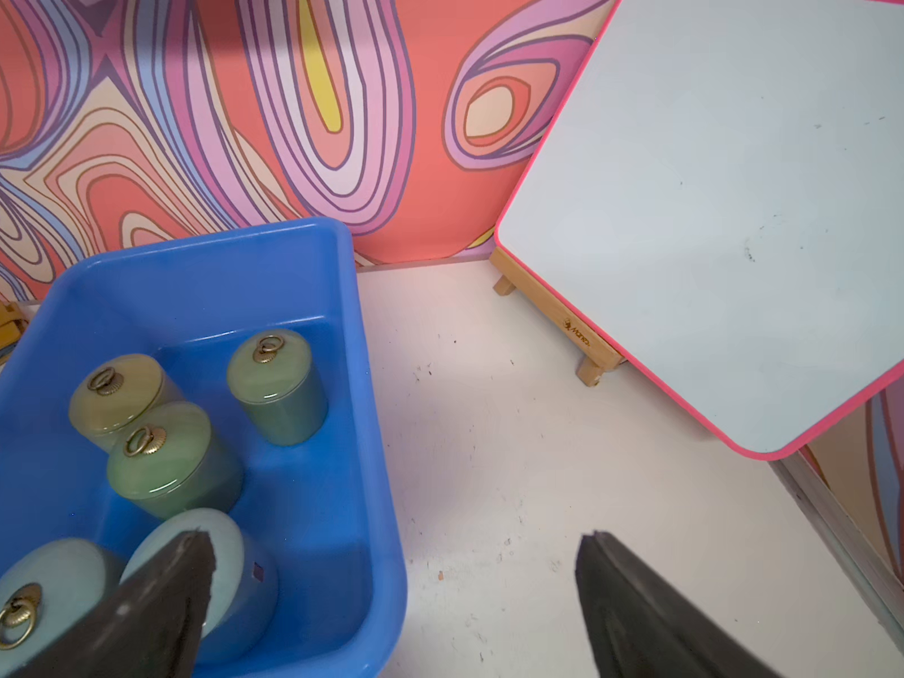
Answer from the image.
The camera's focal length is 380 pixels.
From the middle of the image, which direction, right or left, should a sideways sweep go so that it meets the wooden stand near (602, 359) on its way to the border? right
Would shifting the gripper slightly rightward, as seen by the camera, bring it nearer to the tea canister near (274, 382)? no
